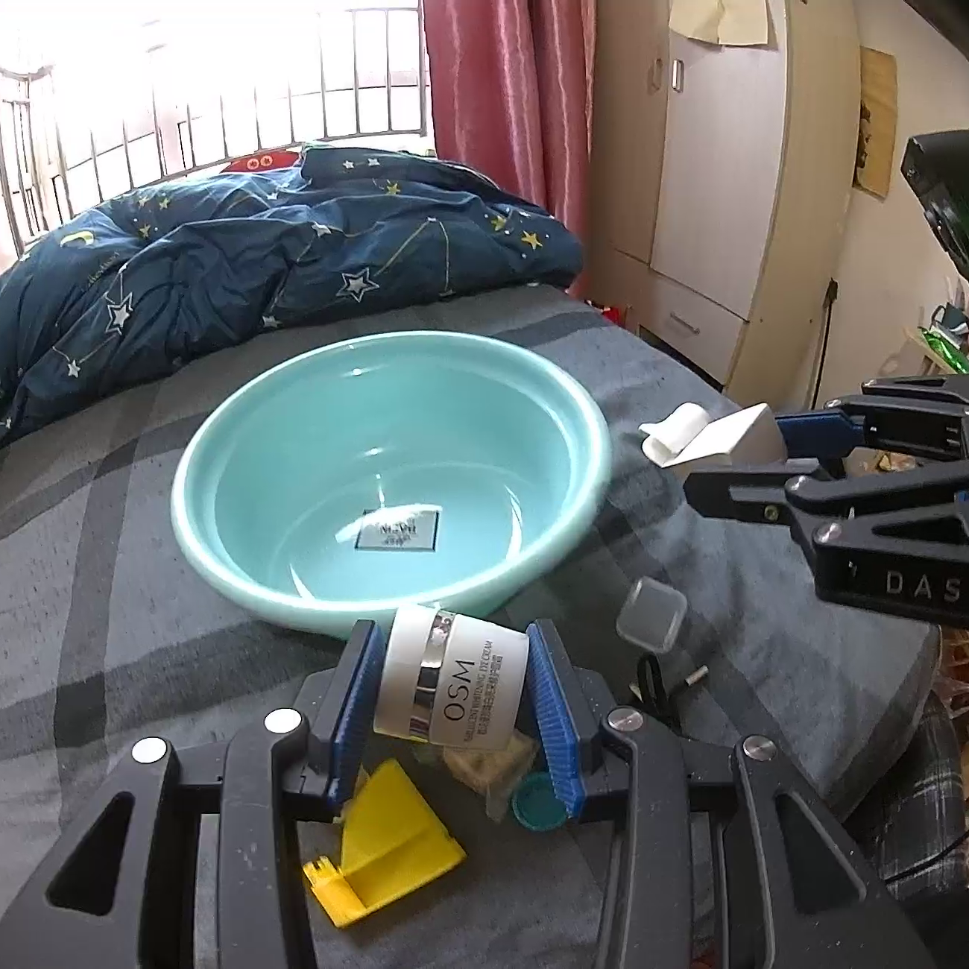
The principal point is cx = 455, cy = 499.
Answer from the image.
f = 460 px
What is the position of the cream jar expressed in the camera frame? Axes: x right, y down, z forward. Answer in inches.
Answer:
(0.0, 1.6, 4.1)
